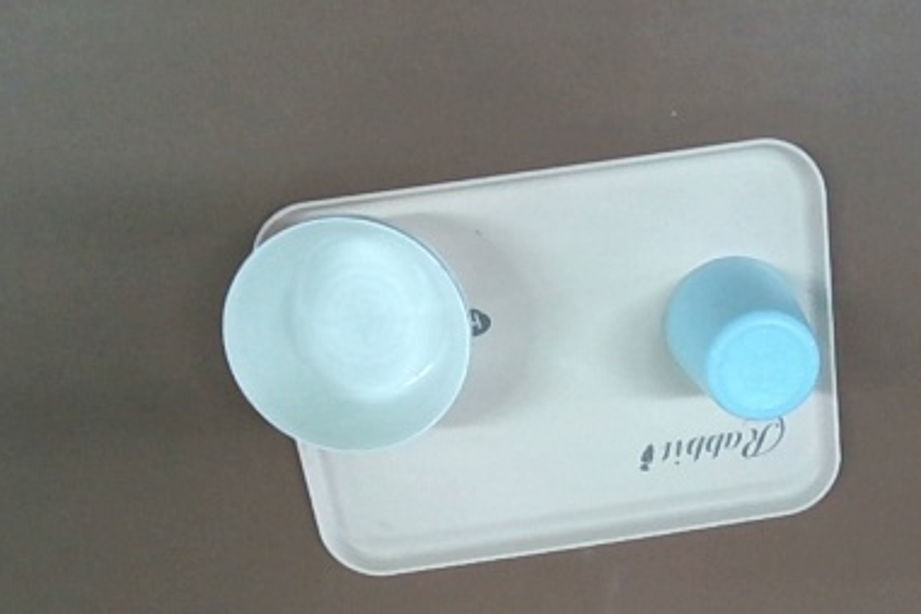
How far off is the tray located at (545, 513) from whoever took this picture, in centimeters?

56.0 centimeters.

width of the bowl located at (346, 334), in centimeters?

12.0 centimeters.

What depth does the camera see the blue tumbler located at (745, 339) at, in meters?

0.444 meters.

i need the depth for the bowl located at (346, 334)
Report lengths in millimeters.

502 millimeters.

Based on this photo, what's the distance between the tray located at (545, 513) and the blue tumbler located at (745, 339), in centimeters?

18.3 centimeters.

